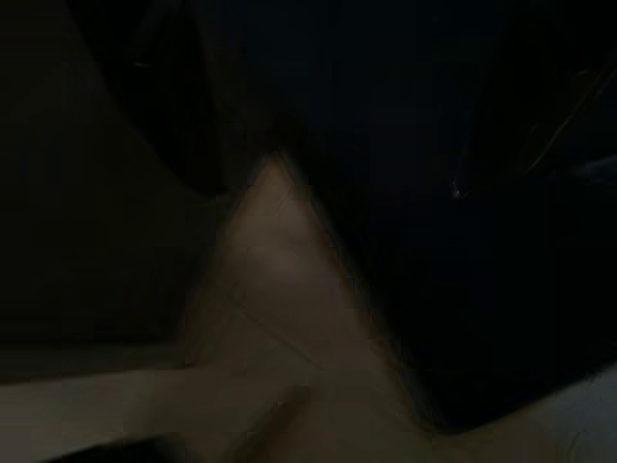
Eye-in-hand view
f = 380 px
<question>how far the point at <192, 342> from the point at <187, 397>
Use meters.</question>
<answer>0.117</answer>
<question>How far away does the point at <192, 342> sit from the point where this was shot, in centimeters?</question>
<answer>85.9</answer>
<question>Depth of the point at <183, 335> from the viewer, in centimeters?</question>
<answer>87.3</answer>
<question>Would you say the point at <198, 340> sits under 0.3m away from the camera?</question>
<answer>No.</answer>
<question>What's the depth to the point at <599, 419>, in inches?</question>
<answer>21.2</answer>
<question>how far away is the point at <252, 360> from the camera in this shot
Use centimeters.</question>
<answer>80.3</answer>
